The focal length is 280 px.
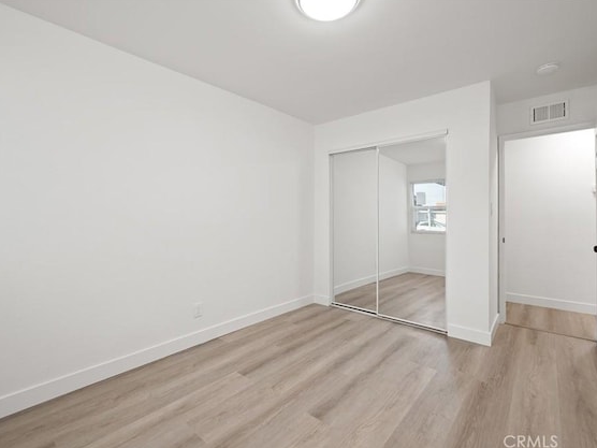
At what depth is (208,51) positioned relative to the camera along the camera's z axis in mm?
2336

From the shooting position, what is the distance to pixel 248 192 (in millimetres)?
3303

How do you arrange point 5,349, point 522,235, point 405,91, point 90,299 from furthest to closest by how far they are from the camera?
1. point 522,235
2. point 405,91
3. point 90,299
4. point 5,349

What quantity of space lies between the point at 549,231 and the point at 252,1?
4.71 m

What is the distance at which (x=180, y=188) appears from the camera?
269cm

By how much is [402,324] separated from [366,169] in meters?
2.06

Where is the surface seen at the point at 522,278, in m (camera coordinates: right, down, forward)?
(3.32, 0.81, 4.18)

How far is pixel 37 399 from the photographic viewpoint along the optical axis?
1.92m

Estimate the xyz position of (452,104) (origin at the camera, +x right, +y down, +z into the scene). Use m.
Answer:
(1.65, -1.27, 3.00)

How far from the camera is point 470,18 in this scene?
6.32ft

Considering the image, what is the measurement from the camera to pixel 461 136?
2.94 m

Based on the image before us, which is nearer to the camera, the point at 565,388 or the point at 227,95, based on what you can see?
the point at 565,388

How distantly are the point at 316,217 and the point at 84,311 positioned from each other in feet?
9.59

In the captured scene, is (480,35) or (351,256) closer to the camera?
(480,35)

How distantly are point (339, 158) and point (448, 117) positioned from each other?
1.49 metres

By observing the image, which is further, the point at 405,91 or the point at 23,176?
the point at 405,91

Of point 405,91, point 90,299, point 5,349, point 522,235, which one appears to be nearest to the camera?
point 5,349

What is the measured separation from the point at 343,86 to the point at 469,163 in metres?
1.54

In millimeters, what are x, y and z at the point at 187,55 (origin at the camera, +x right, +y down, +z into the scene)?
(-946, -1436, 2393)

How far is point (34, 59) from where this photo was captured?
1.93 metres

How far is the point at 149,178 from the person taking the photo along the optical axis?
2479mm

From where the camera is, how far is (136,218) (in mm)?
2404

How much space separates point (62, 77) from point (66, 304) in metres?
1.64
